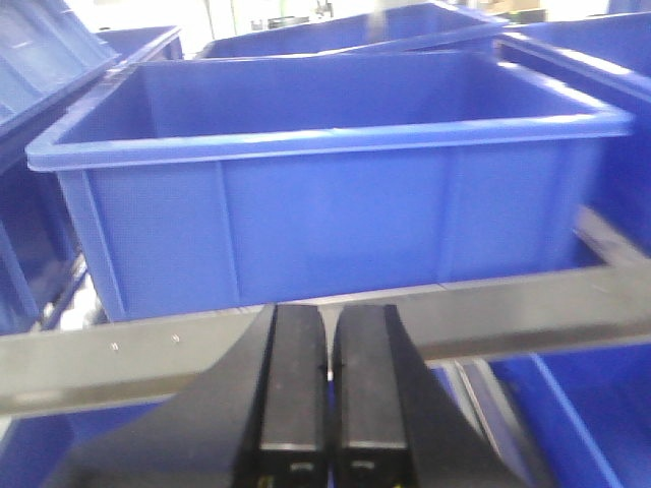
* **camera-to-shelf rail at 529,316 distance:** 17.9 in
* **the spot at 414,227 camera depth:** 17.5 in
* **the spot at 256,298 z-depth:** 18.1 in
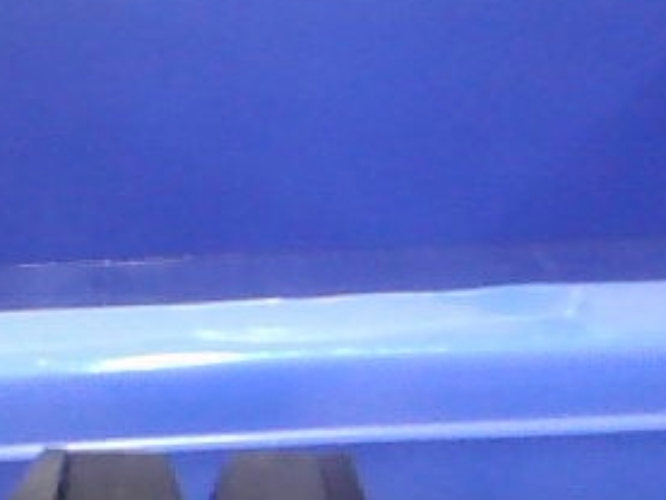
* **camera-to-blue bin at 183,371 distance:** 6.0 in
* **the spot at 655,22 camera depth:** 19.7 in
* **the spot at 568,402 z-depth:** 6.5 in
